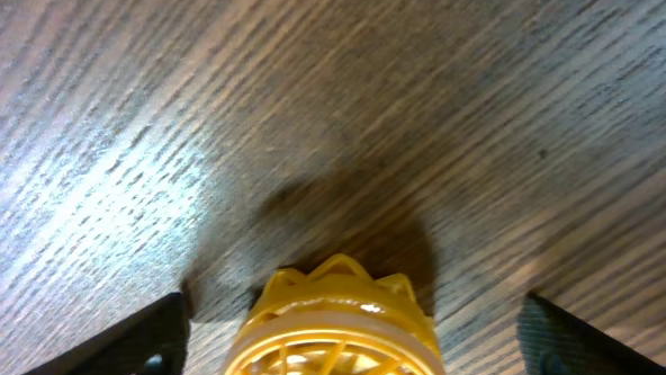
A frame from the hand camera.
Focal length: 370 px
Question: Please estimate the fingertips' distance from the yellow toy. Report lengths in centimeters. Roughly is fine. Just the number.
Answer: 3

